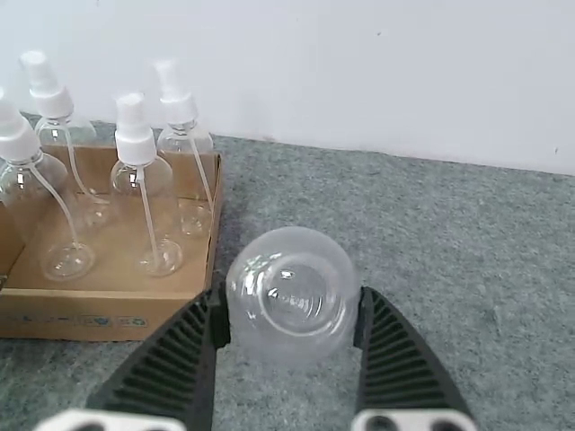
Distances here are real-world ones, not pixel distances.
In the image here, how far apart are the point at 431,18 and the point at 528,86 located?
0.125m

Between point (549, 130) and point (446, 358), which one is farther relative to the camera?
point (549, 130)

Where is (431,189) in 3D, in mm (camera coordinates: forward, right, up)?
(423, 142, 27)

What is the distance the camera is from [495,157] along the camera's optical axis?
0.463 meters

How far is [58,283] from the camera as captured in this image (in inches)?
12.01

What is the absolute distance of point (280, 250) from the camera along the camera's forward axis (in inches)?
5.23

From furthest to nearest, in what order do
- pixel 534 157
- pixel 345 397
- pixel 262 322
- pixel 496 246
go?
1. pixel 534 157
2. pixel 496 246
3. pixel 345 397
4. pixel 262 322

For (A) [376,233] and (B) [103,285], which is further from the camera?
(A) [376,233]

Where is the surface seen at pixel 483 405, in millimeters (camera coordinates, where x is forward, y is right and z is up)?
(264, 122, -123)

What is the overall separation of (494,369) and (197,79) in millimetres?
384

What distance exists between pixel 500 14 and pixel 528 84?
0.261 feet

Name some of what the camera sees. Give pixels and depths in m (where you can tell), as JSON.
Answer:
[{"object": "clear bottle", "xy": [292, 289]}, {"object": "white wall", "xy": [359, 73], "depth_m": 0.416}, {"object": "box", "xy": [109, 301], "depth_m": 0.245}]

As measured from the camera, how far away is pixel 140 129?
9.72 inches

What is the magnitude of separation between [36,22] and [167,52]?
0.433ft

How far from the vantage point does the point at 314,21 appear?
38.8cm

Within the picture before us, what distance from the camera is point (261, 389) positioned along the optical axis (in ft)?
0.862

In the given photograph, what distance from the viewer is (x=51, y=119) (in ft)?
0.921

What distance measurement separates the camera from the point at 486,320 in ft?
1.025
